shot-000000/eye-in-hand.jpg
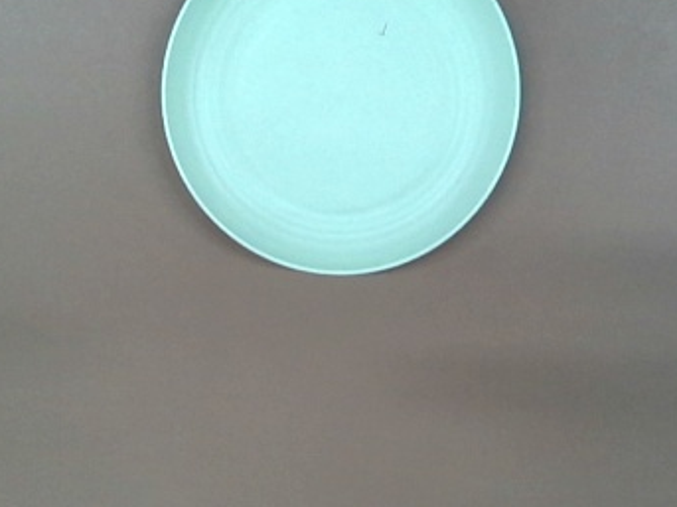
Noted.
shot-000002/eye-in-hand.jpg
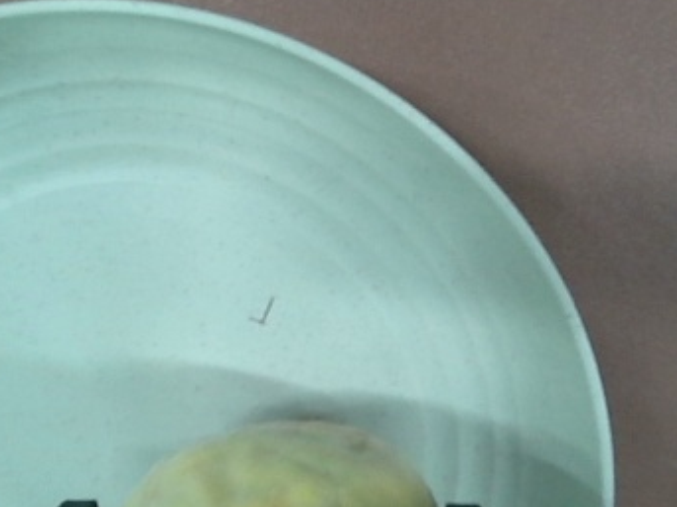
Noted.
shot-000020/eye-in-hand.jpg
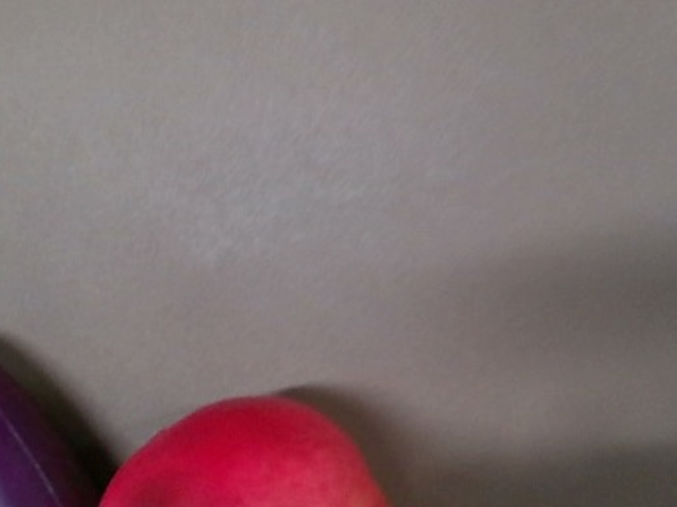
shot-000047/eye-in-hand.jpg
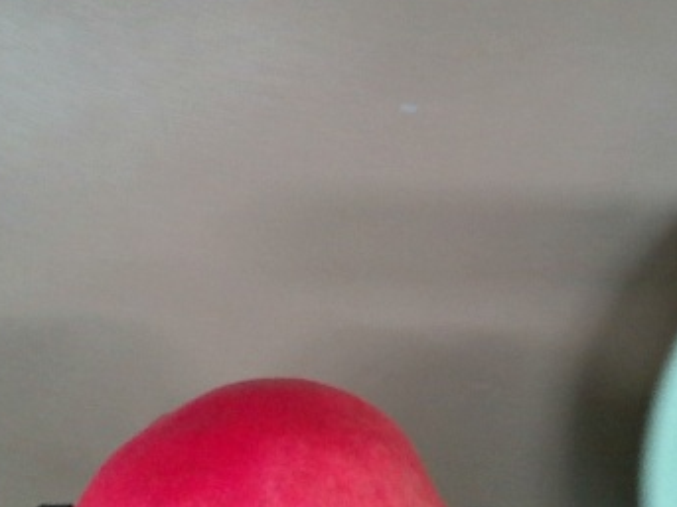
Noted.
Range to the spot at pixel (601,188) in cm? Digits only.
25.5
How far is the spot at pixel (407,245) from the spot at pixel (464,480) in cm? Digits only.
8.6
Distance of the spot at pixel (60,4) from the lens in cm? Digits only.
24.8
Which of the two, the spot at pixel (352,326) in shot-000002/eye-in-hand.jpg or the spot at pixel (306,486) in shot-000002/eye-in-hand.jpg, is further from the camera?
spot at pixel (352,326) in shot-000002/eye-in-hand.jpg
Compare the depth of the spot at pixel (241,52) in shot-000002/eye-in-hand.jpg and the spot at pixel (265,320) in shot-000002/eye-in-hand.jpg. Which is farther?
spot at pixel (265,320) in shot-000002/eye-in-hand.jpg
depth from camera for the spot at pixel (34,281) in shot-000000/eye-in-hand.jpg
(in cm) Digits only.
53.3
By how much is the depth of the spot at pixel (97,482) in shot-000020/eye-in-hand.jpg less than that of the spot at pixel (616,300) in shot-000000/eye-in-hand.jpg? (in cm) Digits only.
29.1
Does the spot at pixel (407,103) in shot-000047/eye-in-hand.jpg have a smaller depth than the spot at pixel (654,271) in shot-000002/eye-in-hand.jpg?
no
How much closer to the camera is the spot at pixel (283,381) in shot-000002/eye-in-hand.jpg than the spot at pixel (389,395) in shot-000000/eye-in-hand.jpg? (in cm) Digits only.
36.0
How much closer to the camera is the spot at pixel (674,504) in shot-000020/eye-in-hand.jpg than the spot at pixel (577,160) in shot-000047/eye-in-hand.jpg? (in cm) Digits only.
5.4
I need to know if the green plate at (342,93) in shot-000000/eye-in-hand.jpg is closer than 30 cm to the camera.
no
